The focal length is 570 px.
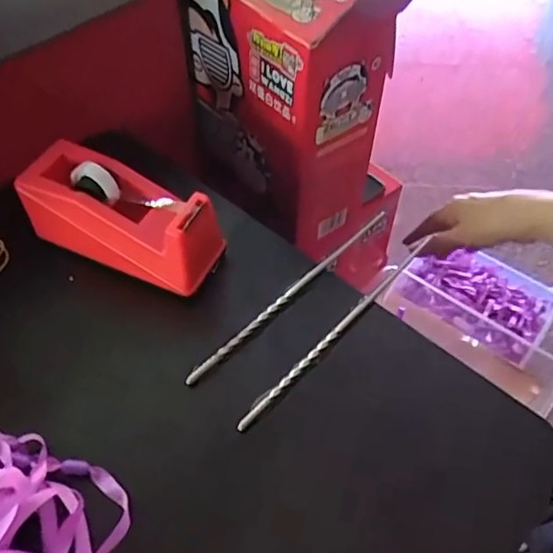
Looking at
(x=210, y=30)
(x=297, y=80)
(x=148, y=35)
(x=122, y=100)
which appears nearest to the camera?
(x=297, y=80)

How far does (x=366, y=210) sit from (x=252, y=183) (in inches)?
7.94

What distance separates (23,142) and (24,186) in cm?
39.9

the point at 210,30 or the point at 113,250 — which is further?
the point at 210,30

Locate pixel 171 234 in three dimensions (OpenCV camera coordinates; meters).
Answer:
(-0.074, -0.030, 0.399)

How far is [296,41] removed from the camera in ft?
1.56

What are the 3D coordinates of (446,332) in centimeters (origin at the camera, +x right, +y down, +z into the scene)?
(30.1, 9.9, 100.7)

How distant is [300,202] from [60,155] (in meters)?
0.27

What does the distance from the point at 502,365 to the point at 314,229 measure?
19.82 inches

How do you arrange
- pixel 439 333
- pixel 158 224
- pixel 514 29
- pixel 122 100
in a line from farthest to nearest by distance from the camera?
pixel 514 29, pixel 439 333, pixel 122 100, pixel 158 224

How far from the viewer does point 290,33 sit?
0.48 metres

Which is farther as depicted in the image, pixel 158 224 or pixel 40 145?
pixel 40 145

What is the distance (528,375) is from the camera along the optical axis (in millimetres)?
966

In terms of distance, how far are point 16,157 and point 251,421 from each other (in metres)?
0.60

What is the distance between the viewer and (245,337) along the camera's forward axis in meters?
0.41

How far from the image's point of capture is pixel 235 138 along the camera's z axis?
2.100 feet

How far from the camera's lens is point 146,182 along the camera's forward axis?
0.44 meters

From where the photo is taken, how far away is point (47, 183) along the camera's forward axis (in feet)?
1.40

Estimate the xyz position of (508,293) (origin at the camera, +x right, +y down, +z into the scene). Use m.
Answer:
(0.519, 0.037, 1.276)

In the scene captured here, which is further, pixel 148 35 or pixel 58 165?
pixel 148 35

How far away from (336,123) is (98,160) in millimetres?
235

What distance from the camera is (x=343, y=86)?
51.6cm

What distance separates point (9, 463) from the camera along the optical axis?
343mm
